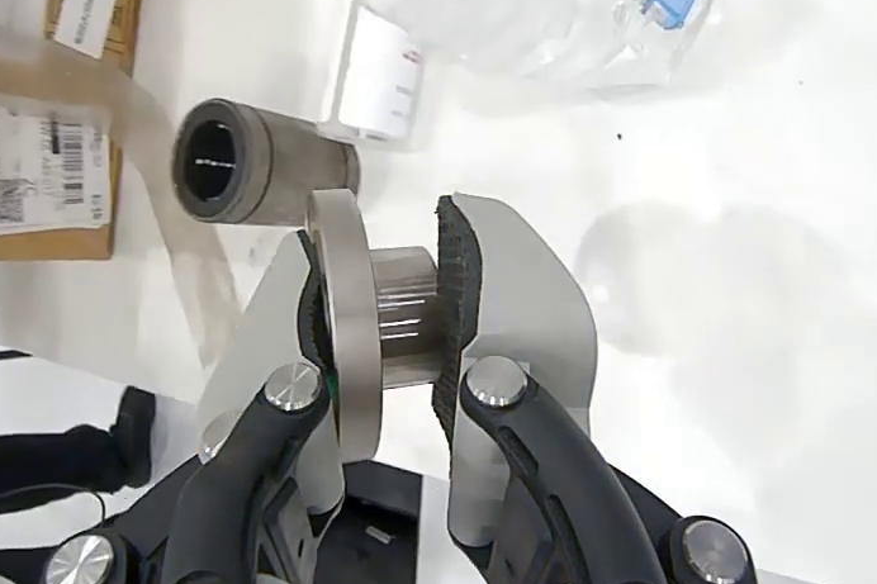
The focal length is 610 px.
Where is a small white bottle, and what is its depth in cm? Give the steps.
Location: (374, 84)
Endpoints: (332, 64), (423, 71)
Size in the image = sqrt((423 - 332)^2 + (71 - 64)^2) = 91 px
True size: about 4.0 cm
Distance from the camera = focal length * true size / size in the image = 610 * 4.0 / 91 = 26.8 cm
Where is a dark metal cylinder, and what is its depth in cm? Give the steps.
Location: (254, 165)
Endpoints: (174, 155), (359, 181)
Size in the image = sqrt((359 - 174)^2 + (181 - 155)^2) = 187 px
True size: about 8.0 cm
Distance from the camera = focal length * true size / size in the image = 610 * 8.0 / 187 = 26.1 cm
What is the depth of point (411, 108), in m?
0.28
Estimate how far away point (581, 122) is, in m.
0.24
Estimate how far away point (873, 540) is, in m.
0.18
